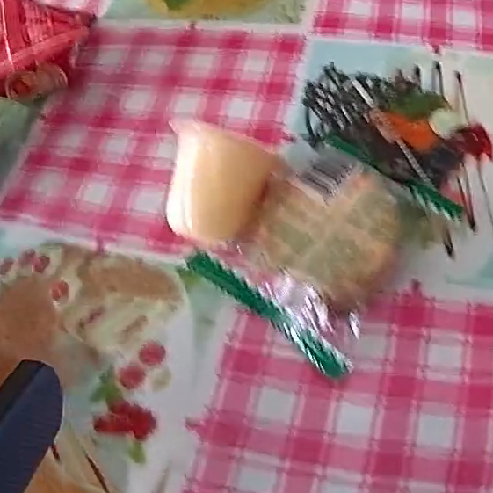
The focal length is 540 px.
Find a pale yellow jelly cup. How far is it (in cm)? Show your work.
Location: (224, 171)
Opposite edges: (190, 240), (230, 131)
Apparent size = sqrt((230 - 190)^2 + (240 - 131)^2) = 116 px
Physical size ≈ 4.2 cm
Distance from the camera = focal length * physical size / apparent size = 540 * 4.2 / 116 = 19.6 cm
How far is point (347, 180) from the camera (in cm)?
19.7
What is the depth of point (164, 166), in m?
0.236
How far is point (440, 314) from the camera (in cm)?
18.6
